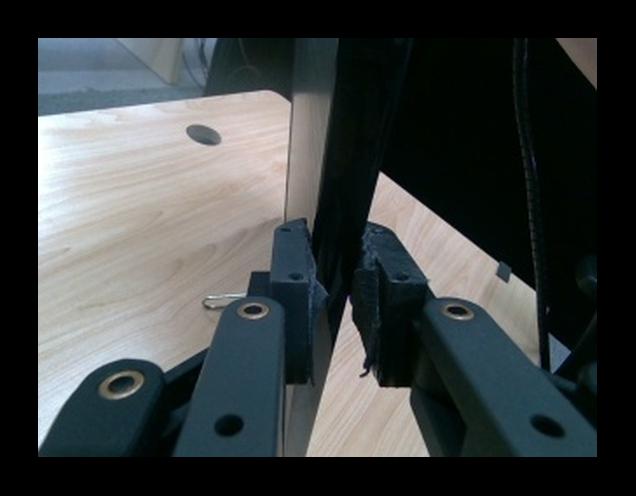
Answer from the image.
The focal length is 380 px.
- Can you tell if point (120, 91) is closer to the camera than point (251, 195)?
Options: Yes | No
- No
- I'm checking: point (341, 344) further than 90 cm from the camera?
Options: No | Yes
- No
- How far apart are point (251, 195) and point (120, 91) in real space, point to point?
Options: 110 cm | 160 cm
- 160 cm
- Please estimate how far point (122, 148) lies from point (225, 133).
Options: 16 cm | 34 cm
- 16 cm
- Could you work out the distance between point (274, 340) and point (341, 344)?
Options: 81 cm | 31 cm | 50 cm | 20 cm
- 31 cm
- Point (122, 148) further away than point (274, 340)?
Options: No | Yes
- Yes
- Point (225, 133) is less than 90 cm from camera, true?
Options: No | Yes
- Yes
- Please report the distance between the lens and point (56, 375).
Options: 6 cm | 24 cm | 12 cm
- 24 cm
